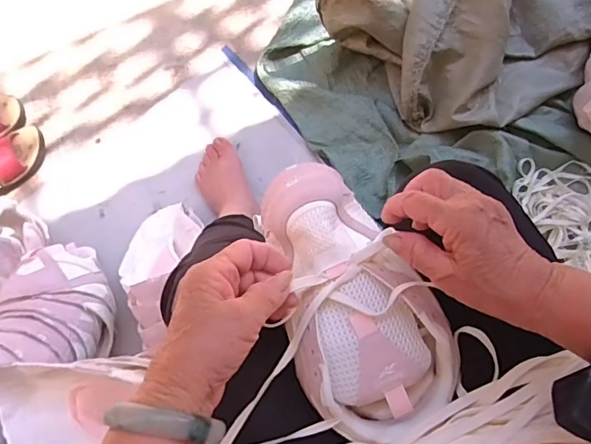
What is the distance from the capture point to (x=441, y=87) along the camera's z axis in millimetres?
743

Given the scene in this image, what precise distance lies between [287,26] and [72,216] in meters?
0.510

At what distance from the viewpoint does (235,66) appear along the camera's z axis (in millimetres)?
894

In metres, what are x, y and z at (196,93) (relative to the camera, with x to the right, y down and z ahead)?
(-0.181, -0.241, 0.892)

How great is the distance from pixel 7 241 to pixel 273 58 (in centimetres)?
51.9

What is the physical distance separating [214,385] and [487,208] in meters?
0.201

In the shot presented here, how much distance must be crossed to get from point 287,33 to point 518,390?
0.745 m

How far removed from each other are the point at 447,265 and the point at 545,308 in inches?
2.50

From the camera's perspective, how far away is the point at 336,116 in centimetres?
83.1

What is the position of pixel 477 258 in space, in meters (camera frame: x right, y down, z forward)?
(0.114, 0.023, 0.286)

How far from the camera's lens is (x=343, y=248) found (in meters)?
0.376

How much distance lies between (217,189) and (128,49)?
36.4cm

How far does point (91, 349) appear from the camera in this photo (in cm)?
72.1

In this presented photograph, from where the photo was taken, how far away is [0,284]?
0.739 metres

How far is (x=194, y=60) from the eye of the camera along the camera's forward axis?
2.985ft

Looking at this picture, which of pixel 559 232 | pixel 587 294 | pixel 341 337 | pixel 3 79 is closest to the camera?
pixel 587 294

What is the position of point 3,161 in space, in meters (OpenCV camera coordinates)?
(-0.476, -0.104, 0.847)

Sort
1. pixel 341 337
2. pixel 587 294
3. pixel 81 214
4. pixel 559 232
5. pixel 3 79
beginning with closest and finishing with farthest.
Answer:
pixel 587 294 < pixel 341 337 < pixel 559 232 < pixel 81 214 < pixel 3 79

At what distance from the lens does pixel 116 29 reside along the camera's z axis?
3.133 ft

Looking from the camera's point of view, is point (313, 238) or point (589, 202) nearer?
point (313, 238)

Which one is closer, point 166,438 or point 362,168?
point 166,438

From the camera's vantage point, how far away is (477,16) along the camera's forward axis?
0.692 metres

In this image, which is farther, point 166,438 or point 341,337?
point 341,337
